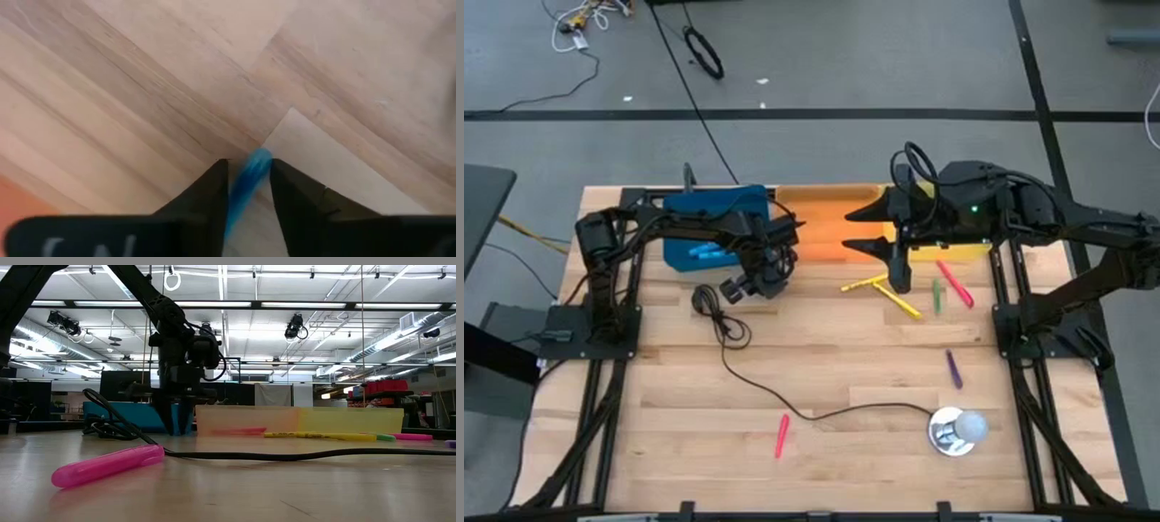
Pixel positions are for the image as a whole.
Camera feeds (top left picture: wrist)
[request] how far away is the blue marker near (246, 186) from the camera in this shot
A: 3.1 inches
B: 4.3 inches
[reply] B
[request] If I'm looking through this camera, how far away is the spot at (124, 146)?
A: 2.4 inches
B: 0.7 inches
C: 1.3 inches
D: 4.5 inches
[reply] D
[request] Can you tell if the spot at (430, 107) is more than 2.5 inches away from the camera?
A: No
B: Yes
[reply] B
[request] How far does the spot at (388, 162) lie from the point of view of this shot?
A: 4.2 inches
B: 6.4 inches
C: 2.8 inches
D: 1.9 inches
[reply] A
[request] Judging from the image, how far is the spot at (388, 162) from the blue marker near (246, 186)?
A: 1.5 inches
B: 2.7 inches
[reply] B
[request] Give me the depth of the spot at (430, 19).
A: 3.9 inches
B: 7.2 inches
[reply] A
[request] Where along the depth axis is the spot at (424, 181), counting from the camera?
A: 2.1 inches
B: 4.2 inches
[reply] B
